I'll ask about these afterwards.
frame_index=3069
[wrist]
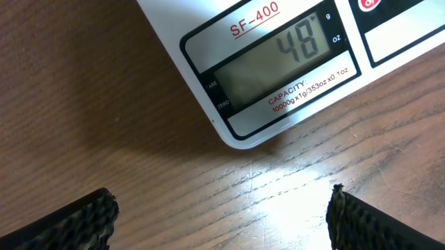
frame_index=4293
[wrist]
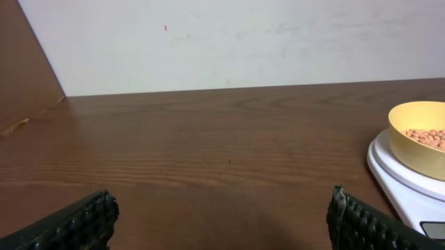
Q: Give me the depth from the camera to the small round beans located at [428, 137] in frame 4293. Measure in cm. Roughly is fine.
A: 29 centimeters.
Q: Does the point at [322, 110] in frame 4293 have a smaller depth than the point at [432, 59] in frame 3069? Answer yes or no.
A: No.
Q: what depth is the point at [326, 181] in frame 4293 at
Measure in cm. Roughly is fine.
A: 31 centimeters.
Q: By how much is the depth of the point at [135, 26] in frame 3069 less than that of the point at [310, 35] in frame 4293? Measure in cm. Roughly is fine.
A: 42 centimeters.
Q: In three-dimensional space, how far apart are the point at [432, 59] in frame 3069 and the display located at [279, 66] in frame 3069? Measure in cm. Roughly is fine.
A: 9 centimeters.
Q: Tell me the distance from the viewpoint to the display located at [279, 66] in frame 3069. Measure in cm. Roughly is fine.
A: 10 centimeters.
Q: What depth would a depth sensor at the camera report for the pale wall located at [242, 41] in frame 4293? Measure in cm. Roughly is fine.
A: 56 centimeters.
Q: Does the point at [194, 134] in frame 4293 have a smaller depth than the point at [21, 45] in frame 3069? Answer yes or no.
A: No.
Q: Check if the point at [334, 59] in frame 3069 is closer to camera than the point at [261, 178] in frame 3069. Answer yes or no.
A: Yes.
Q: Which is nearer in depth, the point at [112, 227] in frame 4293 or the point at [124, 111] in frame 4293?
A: The point at [112, 227] in frame 4293.
